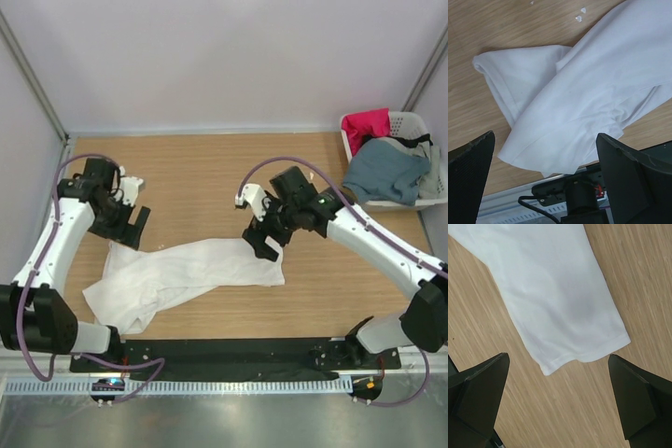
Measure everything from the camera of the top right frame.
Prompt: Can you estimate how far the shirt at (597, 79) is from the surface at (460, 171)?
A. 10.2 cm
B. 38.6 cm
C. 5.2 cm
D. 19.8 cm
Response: D

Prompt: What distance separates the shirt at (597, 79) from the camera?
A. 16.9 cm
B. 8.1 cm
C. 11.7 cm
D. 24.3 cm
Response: D

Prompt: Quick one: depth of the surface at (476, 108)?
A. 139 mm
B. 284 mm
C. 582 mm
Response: B

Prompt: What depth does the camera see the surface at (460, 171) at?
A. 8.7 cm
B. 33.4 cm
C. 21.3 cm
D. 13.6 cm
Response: A

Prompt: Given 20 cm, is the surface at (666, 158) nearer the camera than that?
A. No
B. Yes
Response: A

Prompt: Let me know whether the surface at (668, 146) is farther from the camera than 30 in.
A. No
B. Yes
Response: A

